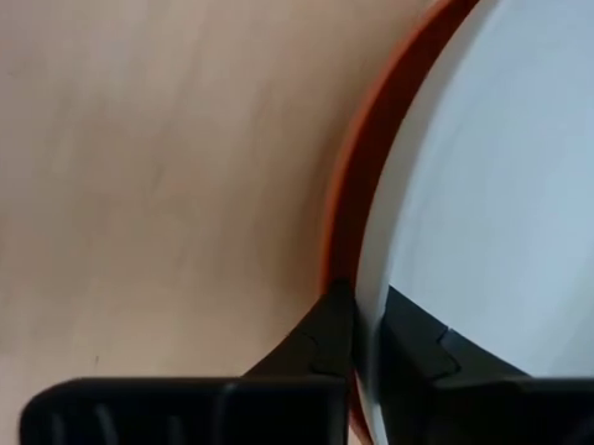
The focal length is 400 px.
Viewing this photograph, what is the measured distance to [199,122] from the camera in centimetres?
11.7

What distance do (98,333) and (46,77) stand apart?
69mm

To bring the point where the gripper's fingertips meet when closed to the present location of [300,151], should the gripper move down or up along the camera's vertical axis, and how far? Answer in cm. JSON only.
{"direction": "up", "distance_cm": 4.2}

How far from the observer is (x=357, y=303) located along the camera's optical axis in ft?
0.29

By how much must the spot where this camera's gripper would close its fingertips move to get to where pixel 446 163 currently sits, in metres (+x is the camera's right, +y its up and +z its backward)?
(0.025, 0.036, -0.006)

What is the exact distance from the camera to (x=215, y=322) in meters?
0.13

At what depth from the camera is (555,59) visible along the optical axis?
117mm

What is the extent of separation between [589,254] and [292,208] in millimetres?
127

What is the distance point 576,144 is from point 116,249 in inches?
6.08

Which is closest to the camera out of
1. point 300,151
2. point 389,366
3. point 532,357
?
point 389,366

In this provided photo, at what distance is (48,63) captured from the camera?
0.10 m

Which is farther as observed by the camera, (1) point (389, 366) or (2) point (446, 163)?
(2) point (446, 163)

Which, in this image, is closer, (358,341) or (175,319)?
(358,341)

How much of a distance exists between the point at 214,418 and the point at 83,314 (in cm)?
9.5

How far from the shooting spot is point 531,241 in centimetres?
14.2

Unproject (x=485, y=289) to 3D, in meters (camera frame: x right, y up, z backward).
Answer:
(0.067, -0.024, -0.138)

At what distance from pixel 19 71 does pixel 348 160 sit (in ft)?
0.27

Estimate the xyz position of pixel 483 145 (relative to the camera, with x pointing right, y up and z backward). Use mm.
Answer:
(57, 24, -118)

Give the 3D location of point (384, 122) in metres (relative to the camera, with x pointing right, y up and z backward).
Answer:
(0.024, 0.027, -0.106)

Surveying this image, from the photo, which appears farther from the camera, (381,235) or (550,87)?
(550,87)

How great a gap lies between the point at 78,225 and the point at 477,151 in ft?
0.38

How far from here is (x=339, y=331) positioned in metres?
0.07

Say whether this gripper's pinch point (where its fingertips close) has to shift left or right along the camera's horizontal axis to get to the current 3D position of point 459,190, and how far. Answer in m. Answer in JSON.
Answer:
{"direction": "right", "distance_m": 0.032}

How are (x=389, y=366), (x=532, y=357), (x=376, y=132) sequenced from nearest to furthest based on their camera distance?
(x=389, y=366), (x=376, y=132), (x=532, y=357)

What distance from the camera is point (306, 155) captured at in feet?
0.42

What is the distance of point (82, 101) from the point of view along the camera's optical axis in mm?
106

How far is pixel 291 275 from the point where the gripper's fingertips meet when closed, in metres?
0.03
